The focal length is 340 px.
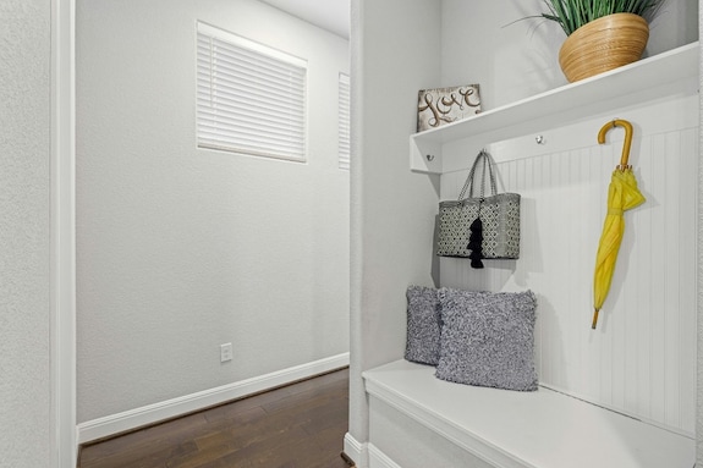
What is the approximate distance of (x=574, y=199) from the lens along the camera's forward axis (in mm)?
1430

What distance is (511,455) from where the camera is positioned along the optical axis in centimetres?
102

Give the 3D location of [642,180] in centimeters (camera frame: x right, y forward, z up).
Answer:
(105, 126, 19)

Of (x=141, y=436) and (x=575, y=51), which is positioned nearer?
(x=575, y=51)

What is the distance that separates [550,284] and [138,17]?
8.40 ft

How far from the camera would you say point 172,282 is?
2067 millimetres

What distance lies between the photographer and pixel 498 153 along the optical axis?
1.69m

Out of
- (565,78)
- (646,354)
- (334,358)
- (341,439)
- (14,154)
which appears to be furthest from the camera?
(334,358)

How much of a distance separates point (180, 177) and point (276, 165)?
654 millimetres

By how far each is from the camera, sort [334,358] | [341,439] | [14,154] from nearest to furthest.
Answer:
[14,154] < [341,439] < [334,358]

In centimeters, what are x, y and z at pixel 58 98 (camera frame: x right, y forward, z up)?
(-115, 135, 53)

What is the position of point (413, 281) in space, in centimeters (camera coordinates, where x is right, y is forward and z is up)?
(33, 181, -25)

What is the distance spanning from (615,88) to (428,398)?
133 centimetres

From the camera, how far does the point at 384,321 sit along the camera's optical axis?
1.70 m

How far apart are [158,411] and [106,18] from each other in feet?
7.23

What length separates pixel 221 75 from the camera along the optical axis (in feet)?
7.58

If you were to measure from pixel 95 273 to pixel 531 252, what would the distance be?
2194 mm

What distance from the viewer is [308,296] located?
104 inches

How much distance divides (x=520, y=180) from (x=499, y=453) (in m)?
1.13

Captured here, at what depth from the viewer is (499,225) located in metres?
1.51

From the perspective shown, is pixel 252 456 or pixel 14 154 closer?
pixel 14 154

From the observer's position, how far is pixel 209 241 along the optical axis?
220 cm

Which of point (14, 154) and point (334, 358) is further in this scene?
point (334, 358)
